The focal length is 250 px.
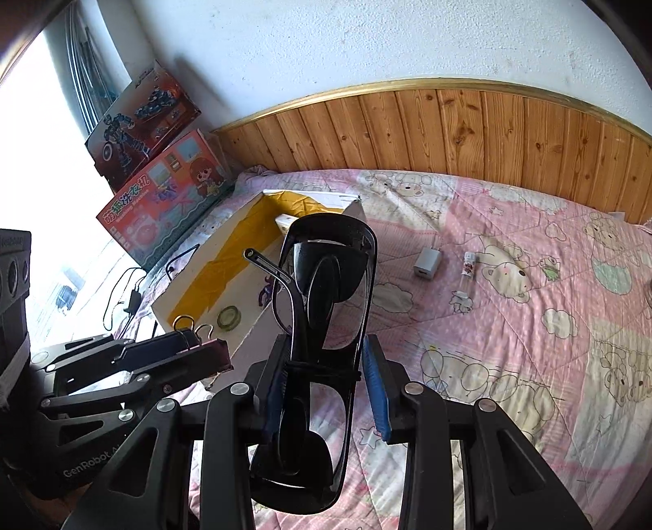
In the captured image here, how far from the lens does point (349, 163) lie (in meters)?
0.636

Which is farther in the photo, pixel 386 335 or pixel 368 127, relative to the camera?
pixel 368 127

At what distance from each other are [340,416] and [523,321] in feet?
0.872

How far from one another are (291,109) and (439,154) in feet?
1.326

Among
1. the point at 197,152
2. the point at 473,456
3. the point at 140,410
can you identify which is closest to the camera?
the point at 473,456

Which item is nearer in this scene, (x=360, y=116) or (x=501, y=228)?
(x=501, y=228)

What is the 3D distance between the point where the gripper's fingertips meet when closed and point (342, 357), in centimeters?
2.0

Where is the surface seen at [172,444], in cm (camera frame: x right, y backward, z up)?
(-4.3, -4.8, -4.7)

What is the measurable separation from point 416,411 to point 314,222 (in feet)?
0.313

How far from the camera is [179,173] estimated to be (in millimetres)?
725

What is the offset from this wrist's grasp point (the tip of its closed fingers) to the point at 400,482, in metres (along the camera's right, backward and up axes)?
(0.078, -0.061, -0.182)

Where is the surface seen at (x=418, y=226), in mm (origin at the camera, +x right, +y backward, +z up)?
(167, -427, 91)

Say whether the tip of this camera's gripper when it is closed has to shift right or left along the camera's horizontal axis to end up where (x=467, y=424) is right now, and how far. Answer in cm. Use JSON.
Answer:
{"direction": "right", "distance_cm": 4.3}

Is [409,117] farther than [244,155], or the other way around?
[244,155]

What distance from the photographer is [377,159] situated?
1.901 feet

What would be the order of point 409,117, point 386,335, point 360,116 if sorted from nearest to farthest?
point 386,335, point 409,117, point 360,116

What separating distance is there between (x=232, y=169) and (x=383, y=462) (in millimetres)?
997

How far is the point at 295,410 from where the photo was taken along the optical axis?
9.6cm

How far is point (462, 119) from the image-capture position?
379 mm

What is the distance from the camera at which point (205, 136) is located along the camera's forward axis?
757 mm

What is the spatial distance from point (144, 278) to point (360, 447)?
0.790m

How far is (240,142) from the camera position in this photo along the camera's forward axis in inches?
30.25

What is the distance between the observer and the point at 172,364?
4.21 inches

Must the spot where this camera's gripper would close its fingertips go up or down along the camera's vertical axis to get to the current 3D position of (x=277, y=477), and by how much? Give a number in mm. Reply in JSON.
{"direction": "down", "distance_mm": 46}

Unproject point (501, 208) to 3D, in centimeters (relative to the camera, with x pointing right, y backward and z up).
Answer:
(33.7, -38.5, 13.1)

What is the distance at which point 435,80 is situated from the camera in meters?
0.345

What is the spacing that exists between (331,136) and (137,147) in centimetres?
68.9
